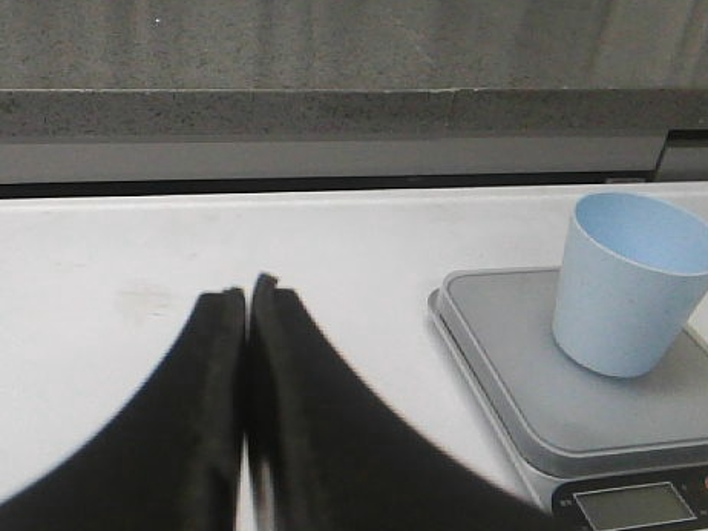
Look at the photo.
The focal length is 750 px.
What is the maximum extent of the cup? No need to be exact. Spell it out. Ten centimetres.
